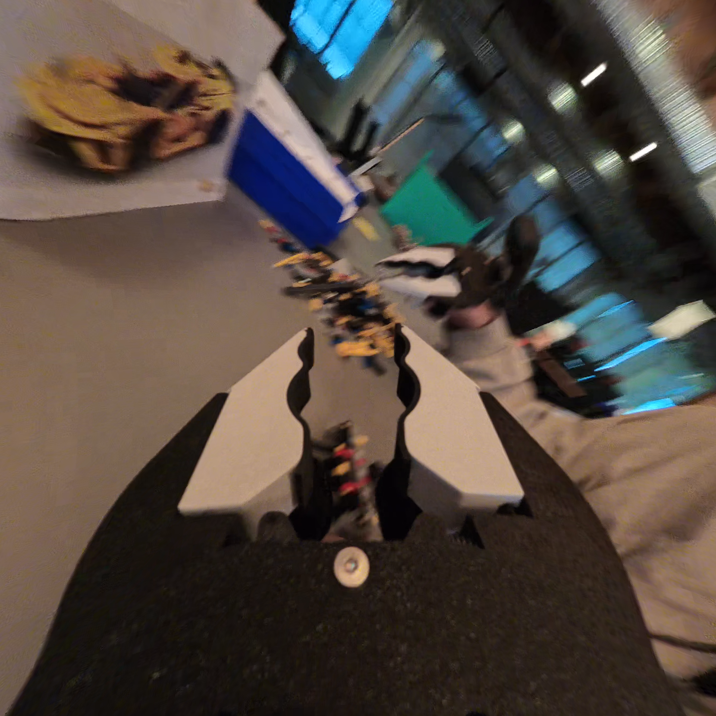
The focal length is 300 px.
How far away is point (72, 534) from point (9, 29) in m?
0.237

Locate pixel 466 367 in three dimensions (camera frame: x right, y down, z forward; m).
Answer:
(0.167, 0.015, 0.462)

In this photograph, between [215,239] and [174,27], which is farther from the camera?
[215,239]

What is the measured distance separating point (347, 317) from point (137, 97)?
28.7 cm

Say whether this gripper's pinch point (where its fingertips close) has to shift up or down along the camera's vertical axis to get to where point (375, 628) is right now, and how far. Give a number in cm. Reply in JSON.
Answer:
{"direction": "down", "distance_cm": 5.3}

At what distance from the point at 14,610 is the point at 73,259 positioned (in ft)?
0.674

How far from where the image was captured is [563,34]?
3435 millimetres

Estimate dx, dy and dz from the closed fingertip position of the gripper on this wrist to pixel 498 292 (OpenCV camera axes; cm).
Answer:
(18.1, -7.0, 23.6)

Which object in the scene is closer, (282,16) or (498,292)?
(498,292)

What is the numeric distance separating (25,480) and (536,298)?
155.1cm

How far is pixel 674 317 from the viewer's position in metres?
2.865

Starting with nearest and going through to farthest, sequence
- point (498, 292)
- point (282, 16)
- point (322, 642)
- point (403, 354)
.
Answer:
point (322, 642)
point (403, 354)
point (498, 292)
point (282, 16)

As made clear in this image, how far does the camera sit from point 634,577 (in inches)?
11.94

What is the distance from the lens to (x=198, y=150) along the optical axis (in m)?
0.319

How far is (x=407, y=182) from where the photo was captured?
4.303ft

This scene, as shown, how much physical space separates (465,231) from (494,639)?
1511mm

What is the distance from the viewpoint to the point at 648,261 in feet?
14.924

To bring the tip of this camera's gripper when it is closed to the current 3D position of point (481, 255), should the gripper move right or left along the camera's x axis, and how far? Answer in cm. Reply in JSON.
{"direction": "right", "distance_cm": 16.5}

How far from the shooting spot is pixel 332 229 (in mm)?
486

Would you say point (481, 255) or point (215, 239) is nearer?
point (215, 239)

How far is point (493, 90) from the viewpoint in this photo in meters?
4.598

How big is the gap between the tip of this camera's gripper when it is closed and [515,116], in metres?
6.191

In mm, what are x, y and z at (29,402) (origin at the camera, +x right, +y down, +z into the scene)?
(-165, 22, 151)

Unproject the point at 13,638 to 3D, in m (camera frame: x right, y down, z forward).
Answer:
(-0.125, 0.102, 0.109)

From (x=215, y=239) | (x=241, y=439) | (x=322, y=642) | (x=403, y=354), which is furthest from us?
(x=215, y=239)

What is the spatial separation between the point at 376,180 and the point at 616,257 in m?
4.615

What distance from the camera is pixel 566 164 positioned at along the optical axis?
4459 mm
